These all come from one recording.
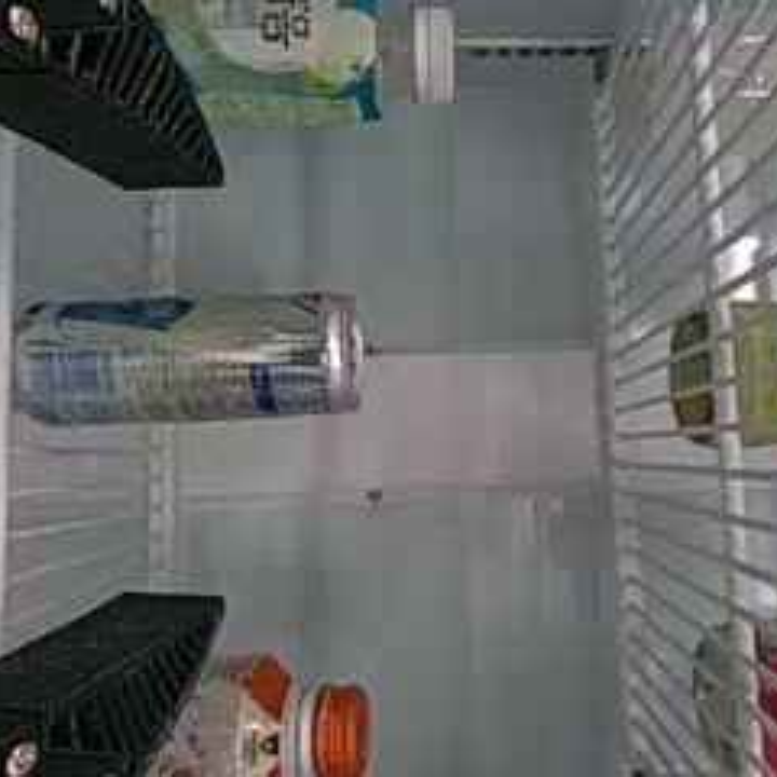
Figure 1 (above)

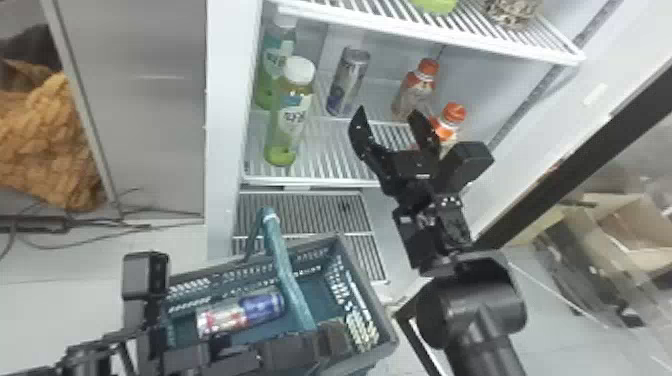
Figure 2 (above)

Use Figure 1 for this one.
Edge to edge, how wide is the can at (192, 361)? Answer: 50 millimetres
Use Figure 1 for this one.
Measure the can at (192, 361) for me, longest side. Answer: 134 millimetres
